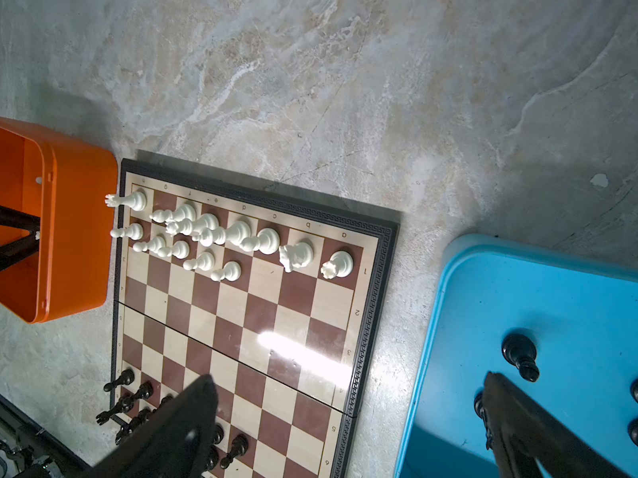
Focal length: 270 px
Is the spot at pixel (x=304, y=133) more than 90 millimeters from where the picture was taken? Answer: yes
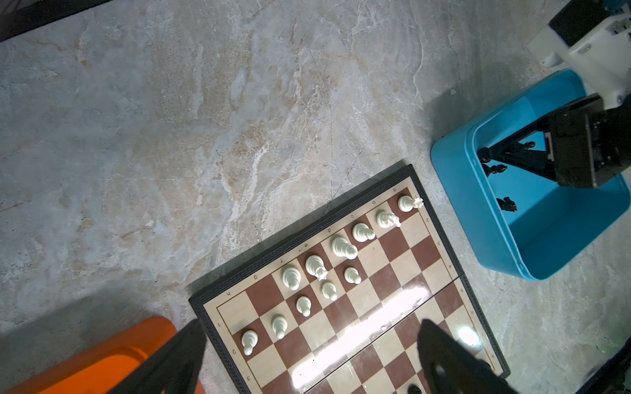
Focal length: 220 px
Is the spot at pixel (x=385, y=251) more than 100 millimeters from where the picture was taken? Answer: yes
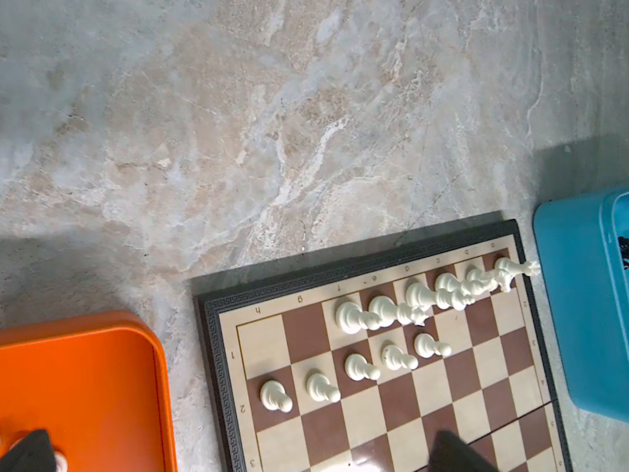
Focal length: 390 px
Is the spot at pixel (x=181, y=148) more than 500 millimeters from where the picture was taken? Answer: no
